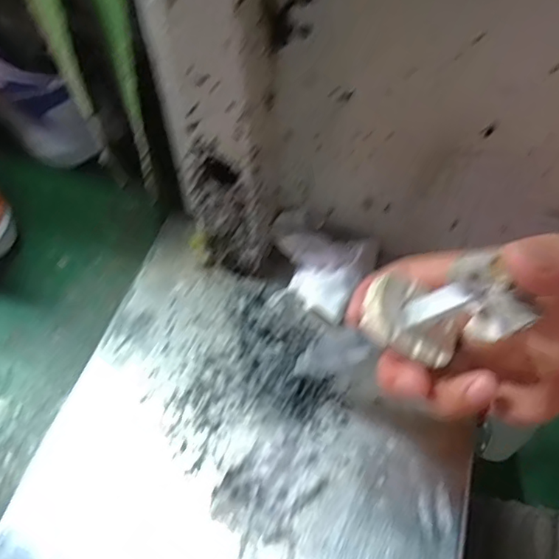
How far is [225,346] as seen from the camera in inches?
14.10

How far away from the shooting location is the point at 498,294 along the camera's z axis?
0.686 feet

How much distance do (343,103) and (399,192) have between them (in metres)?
0.070

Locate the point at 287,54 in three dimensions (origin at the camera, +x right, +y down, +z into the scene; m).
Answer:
(0.004, -0.115, 0.288)

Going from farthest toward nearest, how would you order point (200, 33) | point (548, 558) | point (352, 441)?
point (548, 558) > point (352, 441) > point (200, 33)

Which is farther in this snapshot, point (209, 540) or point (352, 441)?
point (352, 441)

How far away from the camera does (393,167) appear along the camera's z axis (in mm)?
326

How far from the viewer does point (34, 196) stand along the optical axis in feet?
1.504

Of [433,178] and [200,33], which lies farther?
[433,178]

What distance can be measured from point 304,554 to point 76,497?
12.6 cm

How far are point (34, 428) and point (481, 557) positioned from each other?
34.3 cm

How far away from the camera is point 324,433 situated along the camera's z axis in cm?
32.6

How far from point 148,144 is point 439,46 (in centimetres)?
19.0

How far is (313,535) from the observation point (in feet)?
0.976

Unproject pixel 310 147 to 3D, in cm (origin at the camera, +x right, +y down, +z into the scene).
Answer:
(1.9, -7.9, 33.3)

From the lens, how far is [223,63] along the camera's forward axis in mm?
255

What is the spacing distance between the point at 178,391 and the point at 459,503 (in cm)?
17.3

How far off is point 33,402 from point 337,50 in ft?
0.926

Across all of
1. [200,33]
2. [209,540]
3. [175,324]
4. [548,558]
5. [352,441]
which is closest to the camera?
[200,33]

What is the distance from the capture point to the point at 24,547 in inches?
11.60

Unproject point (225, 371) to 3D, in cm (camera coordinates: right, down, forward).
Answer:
(-3.3, 5.6, 34.9)

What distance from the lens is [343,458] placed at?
319mm

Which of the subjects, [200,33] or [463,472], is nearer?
[200,33]
